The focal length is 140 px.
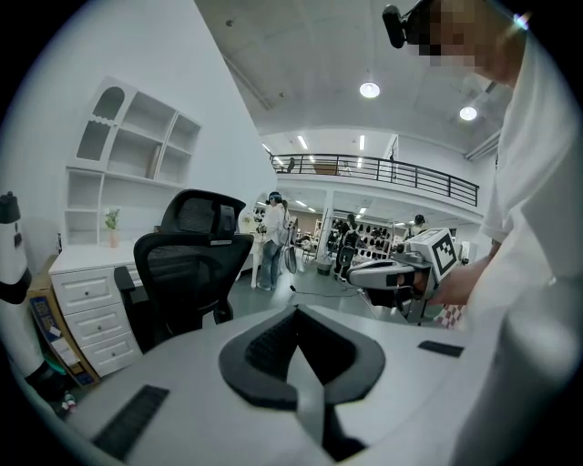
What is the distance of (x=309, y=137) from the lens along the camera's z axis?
608.9 cm

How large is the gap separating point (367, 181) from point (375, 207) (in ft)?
4.86

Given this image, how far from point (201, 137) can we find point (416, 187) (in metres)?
5.34

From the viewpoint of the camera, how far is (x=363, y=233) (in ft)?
14.46

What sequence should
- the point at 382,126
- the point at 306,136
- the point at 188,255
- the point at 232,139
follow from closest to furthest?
the point at 188,255
the point at 232,139
the point at 382,126
the point at 306,136

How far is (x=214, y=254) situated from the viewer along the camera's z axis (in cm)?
49.8

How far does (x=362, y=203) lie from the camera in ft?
16.15

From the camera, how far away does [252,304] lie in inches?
66.13

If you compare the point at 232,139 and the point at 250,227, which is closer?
the point at 232,139

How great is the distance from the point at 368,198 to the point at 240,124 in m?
4.35

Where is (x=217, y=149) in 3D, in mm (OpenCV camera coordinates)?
(-862, -958, 1313)

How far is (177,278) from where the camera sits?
0.38 m

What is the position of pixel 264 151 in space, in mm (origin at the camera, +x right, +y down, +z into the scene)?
(-524, -1531, 2317)

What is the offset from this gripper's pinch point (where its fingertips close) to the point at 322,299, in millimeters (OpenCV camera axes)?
(478, 1055, 2009)

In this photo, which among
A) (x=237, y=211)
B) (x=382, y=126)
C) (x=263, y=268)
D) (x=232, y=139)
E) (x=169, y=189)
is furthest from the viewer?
(x=382, y=126)

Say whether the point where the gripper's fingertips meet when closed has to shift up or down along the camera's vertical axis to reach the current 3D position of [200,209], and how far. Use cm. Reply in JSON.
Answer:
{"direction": "up", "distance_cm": 13.4}

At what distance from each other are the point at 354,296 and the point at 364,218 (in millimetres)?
4709

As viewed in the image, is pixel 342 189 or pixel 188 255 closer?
pixel 188 255

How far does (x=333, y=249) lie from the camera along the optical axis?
4.47 metres

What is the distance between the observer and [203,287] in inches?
19.94

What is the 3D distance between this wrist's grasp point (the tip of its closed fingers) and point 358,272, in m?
0.15

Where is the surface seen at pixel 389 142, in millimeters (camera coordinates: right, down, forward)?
(4207, -3965, 4591)

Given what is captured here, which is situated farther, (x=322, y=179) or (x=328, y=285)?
(x=322, y=179)

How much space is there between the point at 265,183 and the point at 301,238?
2.35m

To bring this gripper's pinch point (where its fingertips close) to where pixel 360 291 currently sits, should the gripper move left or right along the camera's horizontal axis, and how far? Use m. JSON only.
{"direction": "right", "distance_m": 1.394}

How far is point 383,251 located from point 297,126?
5.87 metres

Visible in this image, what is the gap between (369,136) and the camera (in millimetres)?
4802
